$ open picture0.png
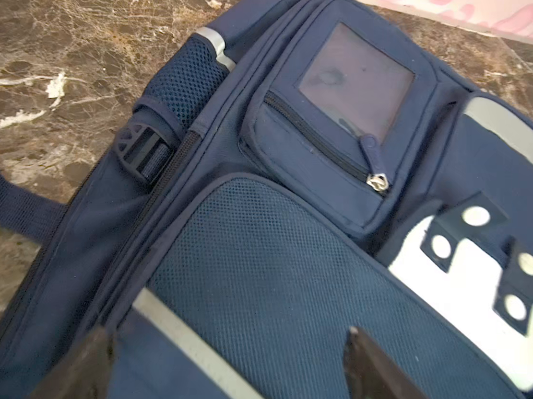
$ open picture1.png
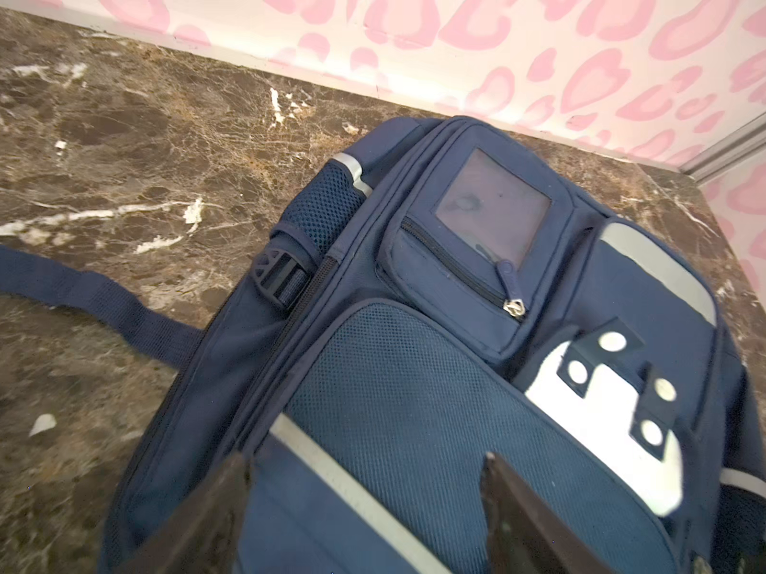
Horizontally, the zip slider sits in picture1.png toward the right.
